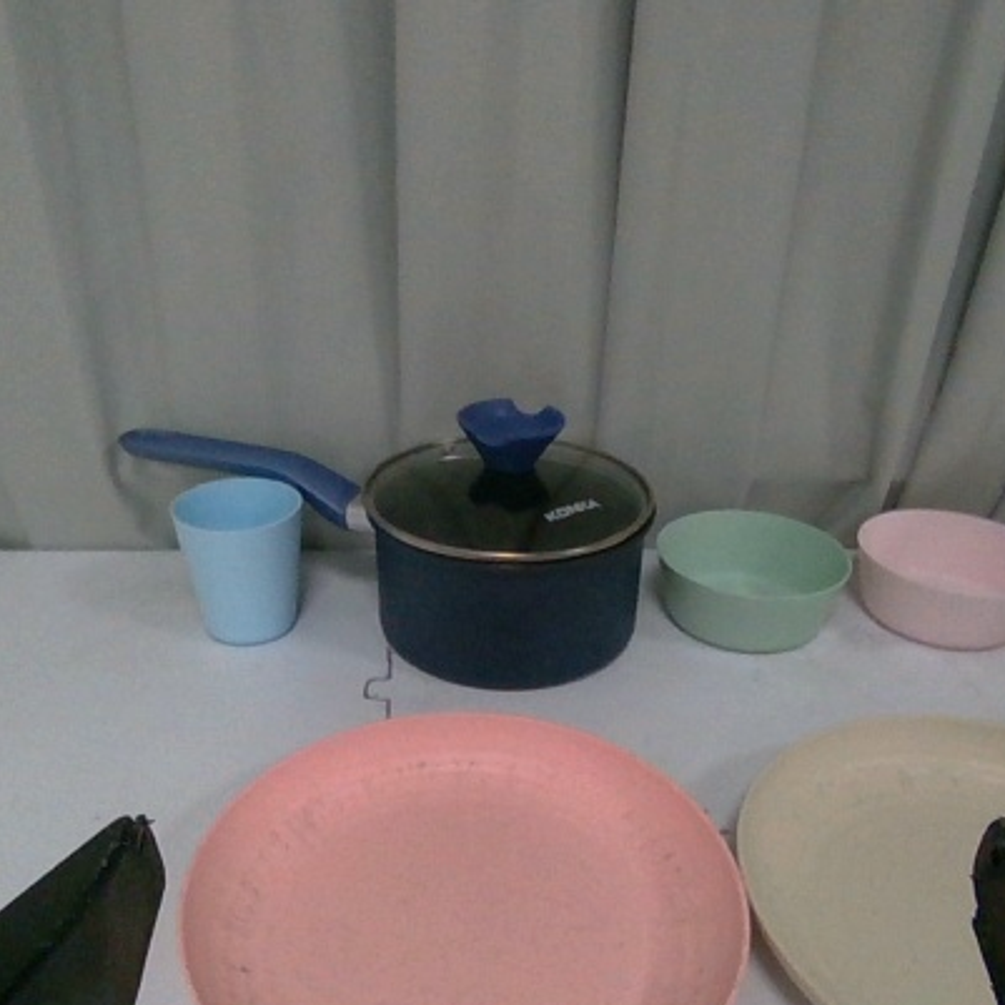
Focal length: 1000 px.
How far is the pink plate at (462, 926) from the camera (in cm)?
39.0
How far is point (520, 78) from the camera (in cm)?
52.4
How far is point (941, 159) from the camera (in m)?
0.553
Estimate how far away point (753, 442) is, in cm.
65.3
